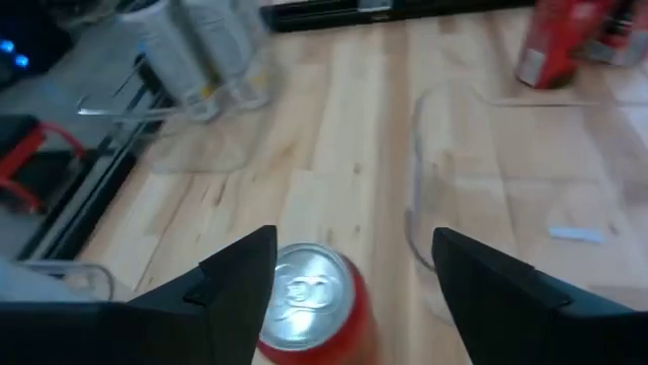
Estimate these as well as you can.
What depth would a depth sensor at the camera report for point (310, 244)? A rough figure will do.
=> The camera is 0.18 m from point (310, 244).
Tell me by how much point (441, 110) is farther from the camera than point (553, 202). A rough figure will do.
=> Around 0.10 m deeper.
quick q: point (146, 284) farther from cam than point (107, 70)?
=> no
